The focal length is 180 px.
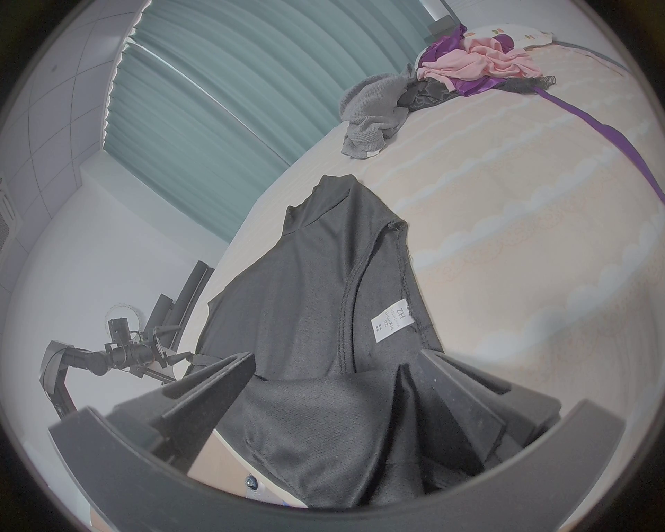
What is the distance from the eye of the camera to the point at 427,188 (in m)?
0.165

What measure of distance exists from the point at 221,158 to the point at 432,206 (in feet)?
6.994

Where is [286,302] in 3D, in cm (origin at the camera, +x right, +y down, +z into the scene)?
(-5.8, 4.6, 22.3)

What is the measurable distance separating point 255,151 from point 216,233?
1.537 metres

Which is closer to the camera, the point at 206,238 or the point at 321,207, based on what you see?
the point at 321,207

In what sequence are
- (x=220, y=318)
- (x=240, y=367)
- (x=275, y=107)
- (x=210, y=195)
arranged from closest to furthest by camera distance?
(x=240, y=367), (x=220, y=318), (x=275, y=107), (x=210, y=195)

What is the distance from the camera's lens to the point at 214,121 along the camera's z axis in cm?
119.3

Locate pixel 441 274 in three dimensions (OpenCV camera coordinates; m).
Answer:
(0.077, 0.006, 0.115)

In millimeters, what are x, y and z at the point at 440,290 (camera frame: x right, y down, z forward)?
(73, 16, 110)

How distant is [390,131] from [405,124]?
0.046 metres

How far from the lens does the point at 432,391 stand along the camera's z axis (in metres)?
0.075

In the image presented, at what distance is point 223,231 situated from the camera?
7.806 ft

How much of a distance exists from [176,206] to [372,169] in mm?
2916

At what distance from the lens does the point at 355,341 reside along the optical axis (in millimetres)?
134

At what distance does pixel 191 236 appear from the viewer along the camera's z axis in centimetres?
206.0

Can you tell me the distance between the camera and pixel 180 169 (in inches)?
61.02

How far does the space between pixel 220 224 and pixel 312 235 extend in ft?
8.533

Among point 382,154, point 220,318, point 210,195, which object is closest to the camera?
point 382,154

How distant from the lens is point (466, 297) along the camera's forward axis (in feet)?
0.311

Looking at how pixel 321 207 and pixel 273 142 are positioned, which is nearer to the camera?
pixel 321 207

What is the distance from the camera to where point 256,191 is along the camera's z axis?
1.818 metres

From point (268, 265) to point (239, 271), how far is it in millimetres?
218

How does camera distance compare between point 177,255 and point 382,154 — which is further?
point 177,255
